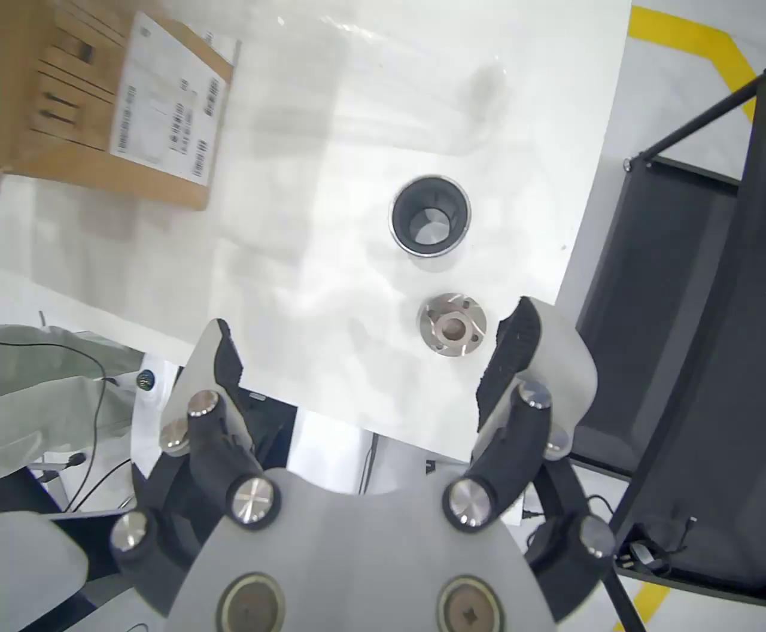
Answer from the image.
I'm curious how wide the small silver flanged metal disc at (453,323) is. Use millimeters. 58 millimeters
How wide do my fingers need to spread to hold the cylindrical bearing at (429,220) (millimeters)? 51 millimeters
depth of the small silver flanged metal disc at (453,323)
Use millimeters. 238 millimeters
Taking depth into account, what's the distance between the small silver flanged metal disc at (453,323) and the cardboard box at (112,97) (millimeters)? 292 millimeters
